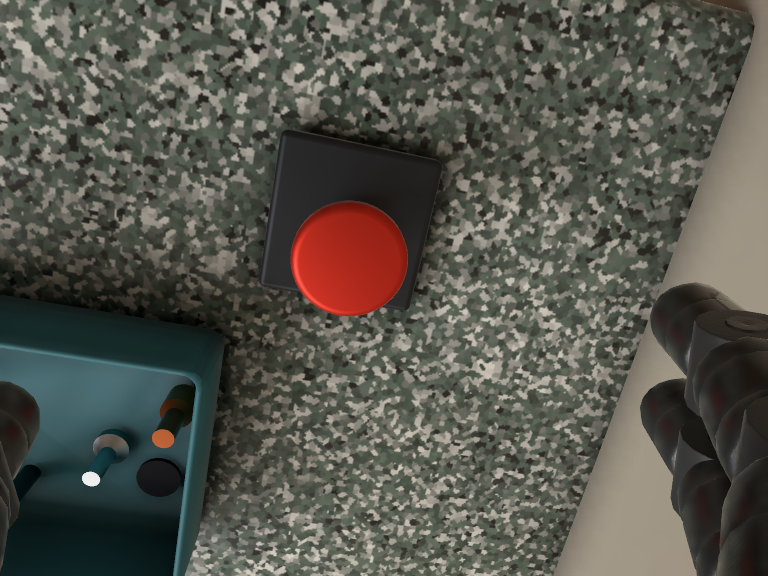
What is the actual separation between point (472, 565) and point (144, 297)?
298mm

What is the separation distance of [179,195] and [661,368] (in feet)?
0.988

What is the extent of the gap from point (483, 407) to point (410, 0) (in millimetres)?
249

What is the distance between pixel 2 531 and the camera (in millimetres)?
89

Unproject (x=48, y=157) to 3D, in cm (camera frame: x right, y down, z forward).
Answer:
(-18.4, -7.1, 31.6)

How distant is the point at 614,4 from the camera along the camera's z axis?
0.310 meters

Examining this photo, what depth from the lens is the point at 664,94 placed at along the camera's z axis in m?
0.325

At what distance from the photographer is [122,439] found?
14.23 inches

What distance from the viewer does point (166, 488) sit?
37.9 cm

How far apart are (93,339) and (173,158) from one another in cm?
10.7

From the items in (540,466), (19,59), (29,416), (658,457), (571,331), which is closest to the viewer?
(29,416)

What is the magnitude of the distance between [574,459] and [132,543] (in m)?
0.302

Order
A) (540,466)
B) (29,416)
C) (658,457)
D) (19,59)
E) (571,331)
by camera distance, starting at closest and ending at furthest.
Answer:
(29,416)
(19,59)
(658,457)
(571,331)
(540,466)

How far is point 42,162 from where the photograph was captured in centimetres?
31.6

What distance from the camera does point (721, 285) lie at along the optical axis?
30.9 cm

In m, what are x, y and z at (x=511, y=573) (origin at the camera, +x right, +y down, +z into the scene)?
(0.095, 0.212, 0.428)

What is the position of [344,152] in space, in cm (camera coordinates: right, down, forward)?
(-2.1, -7.3, 31.0)

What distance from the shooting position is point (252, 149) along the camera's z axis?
321 millimetres

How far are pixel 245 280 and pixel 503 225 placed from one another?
157mm

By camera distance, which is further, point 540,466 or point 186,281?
point 540,466

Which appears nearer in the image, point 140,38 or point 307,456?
point 140,38

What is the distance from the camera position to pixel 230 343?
357 mm

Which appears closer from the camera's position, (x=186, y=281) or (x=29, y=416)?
(x=29, y=416)
